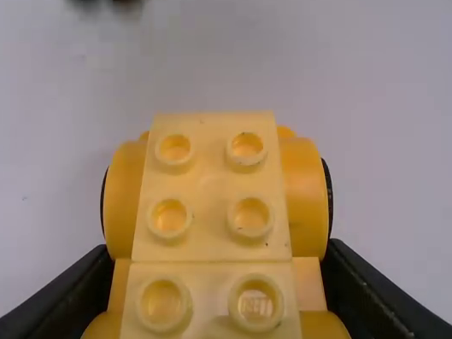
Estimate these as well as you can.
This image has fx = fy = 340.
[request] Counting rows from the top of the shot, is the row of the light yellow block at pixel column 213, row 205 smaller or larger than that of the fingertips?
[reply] smaller
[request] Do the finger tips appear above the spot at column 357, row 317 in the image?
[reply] yes
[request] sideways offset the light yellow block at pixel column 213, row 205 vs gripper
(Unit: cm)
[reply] 0.1 centimeters to the left
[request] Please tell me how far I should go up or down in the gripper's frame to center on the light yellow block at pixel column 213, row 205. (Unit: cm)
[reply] 3.0 centimeters up
